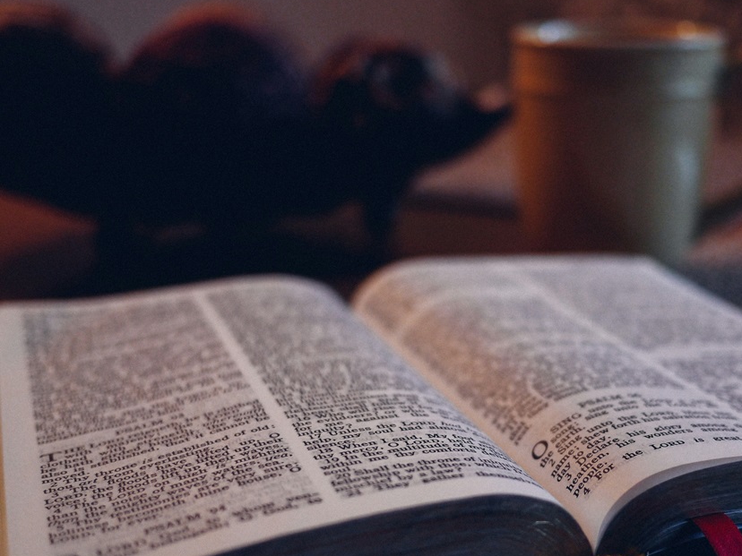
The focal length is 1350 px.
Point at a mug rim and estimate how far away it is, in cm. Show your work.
Location: (619, 33)
Opposite edges: (513, 33), (723, 35)
Apparent span = sqrt((723 - 513)^2 + (35 - 33)^2) = 210 px
Actual span: about 8.3 cm
Depth = focal length * actual span / apparent span = 1350 * 8.3 / 210 = 53.4 cm
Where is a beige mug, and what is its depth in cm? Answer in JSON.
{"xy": [635, 130], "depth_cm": 50.2}
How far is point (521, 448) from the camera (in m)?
0.36
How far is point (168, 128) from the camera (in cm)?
48.0
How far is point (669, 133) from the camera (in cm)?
50.5
